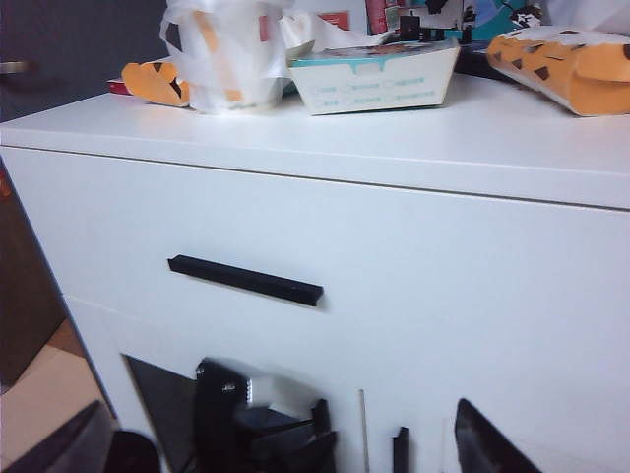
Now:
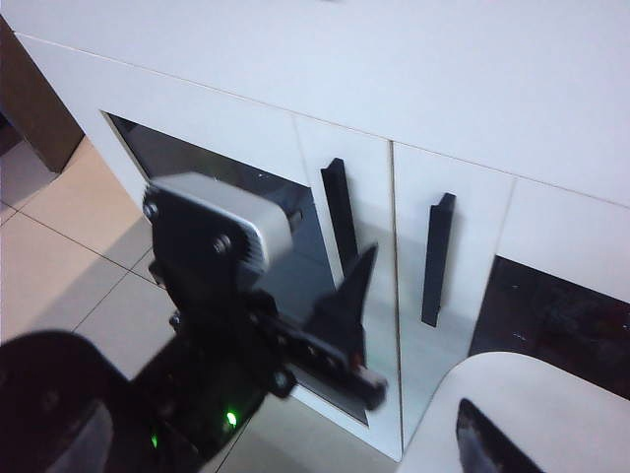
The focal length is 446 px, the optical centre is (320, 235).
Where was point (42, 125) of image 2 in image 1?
[4, 340]
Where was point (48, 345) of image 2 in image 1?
moved
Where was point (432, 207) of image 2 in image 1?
[394, 438]
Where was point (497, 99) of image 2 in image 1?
[424, 373]
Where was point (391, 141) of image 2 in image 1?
[361, 390]
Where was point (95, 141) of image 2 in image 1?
[104, 377]
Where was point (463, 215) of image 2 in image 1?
[416, 442]
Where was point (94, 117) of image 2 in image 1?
[112, 360]
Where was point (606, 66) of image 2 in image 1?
[477, 363]
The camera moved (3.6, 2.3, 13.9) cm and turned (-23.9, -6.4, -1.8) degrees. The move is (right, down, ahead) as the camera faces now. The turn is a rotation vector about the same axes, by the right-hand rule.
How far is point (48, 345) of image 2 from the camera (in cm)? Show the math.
Match in image 1: it moved, so can't triangulate
Depth by eye ≈ 17.3 cm
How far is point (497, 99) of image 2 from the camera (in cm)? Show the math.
Match in image 1: (424, 373)
Lens distortion: small
Without the rotation = (424, 373) rotated by (23.9, 6.4, 1.8) degrees = (472, 188)
Parallax in y = 188 - 99 = 89 px
Pixels from centre = 188 - 235 = -47 px
Depth = (focal length × move down - pixels from centre × move ahead) / parallax = (446 × 2.3 - (-47) × 13.9) / 89 = (1025.8 - (-653.3)) / 89 = 1679.1 / 89 = 18.9 cm
